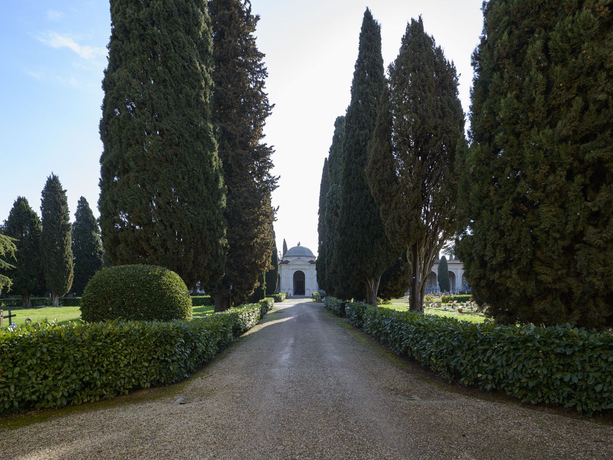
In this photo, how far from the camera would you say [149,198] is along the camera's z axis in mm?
9118

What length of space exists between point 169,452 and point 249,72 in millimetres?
15510

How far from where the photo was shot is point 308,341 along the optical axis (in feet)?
31.3

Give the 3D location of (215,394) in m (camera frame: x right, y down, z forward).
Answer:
(-1.40, 2.52, 4.92)

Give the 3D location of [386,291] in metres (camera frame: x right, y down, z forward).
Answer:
(4.35, 3.39, 18.08)

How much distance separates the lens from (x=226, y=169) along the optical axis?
46.0 feet

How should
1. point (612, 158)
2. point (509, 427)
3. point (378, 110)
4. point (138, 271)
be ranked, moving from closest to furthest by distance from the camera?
point (509, 427)
point (612, 158)
point (138, 271)
point (378, 110)

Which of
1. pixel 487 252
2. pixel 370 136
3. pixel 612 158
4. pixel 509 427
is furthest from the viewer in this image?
pixel 370 136

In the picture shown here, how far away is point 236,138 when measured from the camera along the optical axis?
13.9 m

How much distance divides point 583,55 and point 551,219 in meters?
2.51

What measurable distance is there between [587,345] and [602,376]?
0.34 meters

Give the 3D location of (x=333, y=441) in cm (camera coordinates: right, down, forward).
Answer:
(28, 218, 336)

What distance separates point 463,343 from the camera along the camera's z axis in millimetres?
5346

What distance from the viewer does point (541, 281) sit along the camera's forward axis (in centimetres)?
538

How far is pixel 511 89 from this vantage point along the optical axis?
5.96 meters

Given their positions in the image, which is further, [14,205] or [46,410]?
[14,205]

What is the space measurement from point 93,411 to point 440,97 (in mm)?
11744

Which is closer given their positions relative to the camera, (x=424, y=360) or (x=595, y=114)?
(x=595, y=114)

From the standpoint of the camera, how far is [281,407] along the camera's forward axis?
4294mm

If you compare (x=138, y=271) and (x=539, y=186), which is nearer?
(x=539, y=186)

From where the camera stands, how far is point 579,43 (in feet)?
16.9

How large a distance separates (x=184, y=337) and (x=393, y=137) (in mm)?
9078

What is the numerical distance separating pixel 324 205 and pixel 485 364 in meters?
26.9
